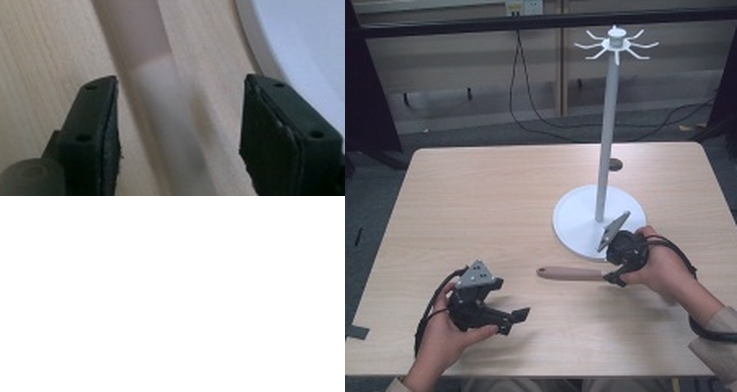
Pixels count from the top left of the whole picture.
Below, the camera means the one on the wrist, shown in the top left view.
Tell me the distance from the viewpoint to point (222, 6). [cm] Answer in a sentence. From where the picture was taken, point (222, 6) is about 13.7 cm away.
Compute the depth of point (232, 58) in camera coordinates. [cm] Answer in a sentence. Point (232, 58) is at a depth of 13.7 cm.
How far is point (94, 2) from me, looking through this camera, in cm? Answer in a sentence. In this image, the depth of point (94, 2) is roughly 13.0 cm.
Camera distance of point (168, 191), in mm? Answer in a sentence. Point (168, 191) appears at a camera distance of 131 mm.
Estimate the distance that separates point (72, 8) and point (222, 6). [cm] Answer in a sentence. The 3D distance between point (72, 8) and point (222, 6) comes to 5.1 cm.
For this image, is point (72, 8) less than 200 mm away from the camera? Yes
